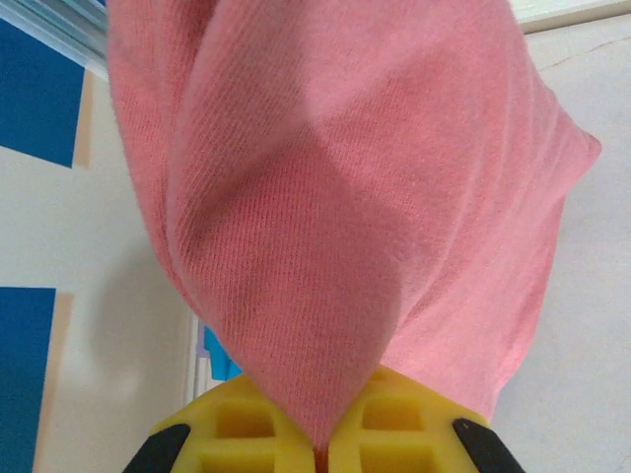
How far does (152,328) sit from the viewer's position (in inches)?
16.78

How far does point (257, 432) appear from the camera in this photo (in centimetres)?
6.8

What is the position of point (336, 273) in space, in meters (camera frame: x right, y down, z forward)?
(0.004, 0.007, 0.068)

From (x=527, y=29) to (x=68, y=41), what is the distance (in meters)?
0.413

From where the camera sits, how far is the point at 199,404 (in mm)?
70

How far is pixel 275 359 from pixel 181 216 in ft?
0.094

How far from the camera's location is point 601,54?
1.036ft

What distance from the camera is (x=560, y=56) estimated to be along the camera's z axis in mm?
327

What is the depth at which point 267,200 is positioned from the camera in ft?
0.218

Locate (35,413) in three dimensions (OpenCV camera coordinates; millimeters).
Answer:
(-228, 144, 312)

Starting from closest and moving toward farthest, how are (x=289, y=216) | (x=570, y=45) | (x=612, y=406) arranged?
1. (x=289, y=216)
2. (x=612, y=406)
3. (x=570, y=45)

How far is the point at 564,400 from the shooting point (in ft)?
0.948

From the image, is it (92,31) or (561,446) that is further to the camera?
(92,31)

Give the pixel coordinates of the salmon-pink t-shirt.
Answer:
[335,197]

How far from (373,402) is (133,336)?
396mm

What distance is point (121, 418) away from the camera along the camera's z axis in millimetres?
386

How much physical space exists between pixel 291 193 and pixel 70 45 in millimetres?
391

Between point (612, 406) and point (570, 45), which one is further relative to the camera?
point (570, 45)
